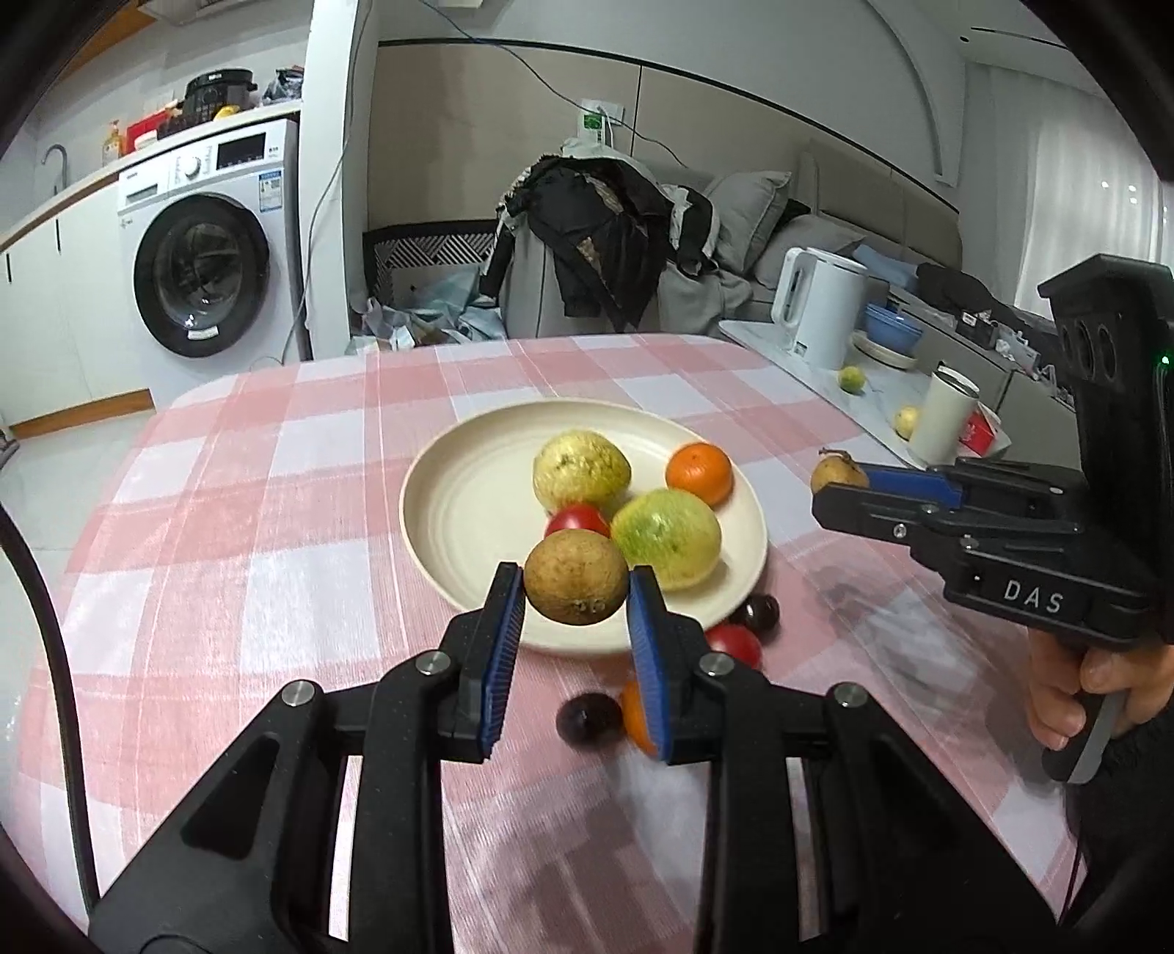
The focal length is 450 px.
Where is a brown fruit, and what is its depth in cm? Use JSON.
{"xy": [577, 587], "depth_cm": 10.9}
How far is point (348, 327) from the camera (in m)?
1.210
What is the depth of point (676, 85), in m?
1.448
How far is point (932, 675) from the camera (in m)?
0.172
